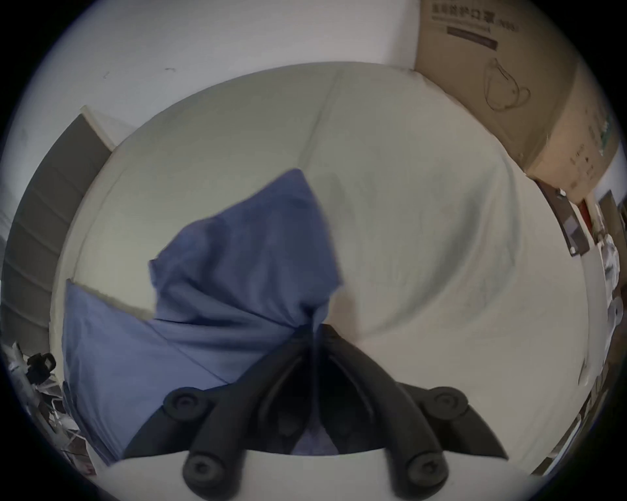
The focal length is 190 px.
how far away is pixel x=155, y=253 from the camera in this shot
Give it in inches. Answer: ~5.9in
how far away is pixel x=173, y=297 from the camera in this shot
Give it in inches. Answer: ~4.8in
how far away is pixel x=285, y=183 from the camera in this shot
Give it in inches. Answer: ~6.1in
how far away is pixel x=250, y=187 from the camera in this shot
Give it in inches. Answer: ~6.5in
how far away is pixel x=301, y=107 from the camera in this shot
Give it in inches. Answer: ~9.2in
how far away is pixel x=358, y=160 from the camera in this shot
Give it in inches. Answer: ~6.6in
